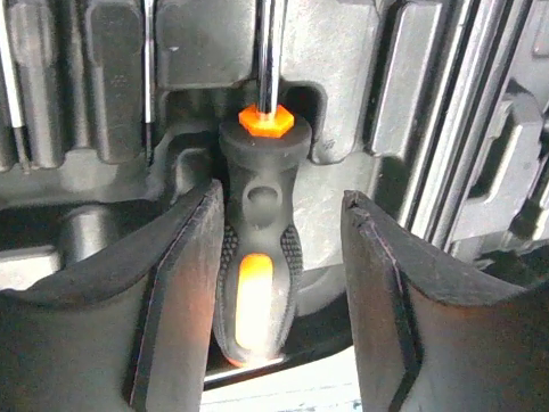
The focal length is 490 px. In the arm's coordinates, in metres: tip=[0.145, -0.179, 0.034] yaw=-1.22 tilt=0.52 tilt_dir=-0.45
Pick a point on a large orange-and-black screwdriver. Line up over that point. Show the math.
Large orange-and-black screwdriver: pixel (259, 230)
Spot straight below the gripper: (277, 200)
Gap right in the image ≈ -0.009 m
Gap up in the image ≈ -0.002 m
Image right, in the arm's axes = (cos(yaw), sin(yaw)) = (cos(-1.22), sin(-1.22)) = (0.344, -0.939)
Image up, in the arm's axes = (-sin(yaw), cos(yaw)) = (0.939, 0.344)
Move = gap right × image right + gap up × image up = -0.009 × (0.344, -0.939) + (-0.002) × (0.939, 0.344) = (-0.005, 0.008) m
New position = tip + move = (0.145, -0.179) + (-0.005, 0.008) = (0.140, -0.171) m
Distance to move = √((-0.005)² + 0.008²) = 0.009 m
Lined up to begin with (within 0.02 m)? 0.009 < 0.02, so yes
